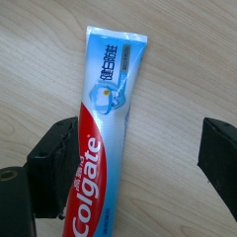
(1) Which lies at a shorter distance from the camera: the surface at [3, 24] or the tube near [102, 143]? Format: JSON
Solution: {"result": "tube near [102, 143]"}
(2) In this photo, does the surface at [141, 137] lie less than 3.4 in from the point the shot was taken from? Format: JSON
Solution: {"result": false}
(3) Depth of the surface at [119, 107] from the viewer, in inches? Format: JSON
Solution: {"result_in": 7.1}
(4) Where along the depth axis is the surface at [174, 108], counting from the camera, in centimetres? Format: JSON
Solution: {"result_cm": 20.7}
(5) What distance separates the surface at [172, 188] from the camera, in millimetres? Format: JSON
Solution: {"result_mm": 195}
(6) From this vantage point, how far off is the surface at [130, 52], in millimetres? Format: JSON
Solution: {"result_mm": 200}
